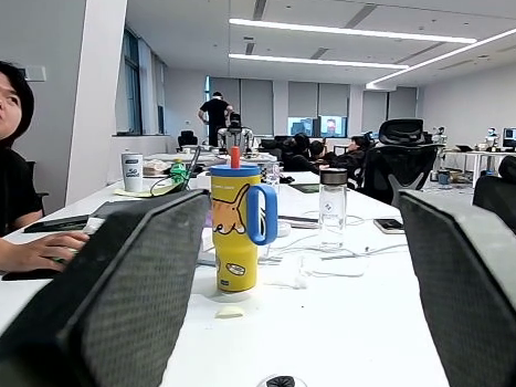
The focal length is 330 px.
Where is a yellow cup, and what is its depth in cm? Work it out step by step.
Position in the image: (238, 236)
Opposite edges: (242, 165), (247, 289)
Span in the image = √((247 - 242)² + (289 - 165)²) = 124 px
Actual span ≈ 21.0 cm
Distance from the camera = focal length × actual span / span in the image = 330 × 21.0 / 124 = 55.9 cm
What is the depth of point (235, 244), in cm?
54.9
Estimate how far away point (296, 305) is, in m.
0.52
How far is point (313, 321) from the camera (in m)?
0.48
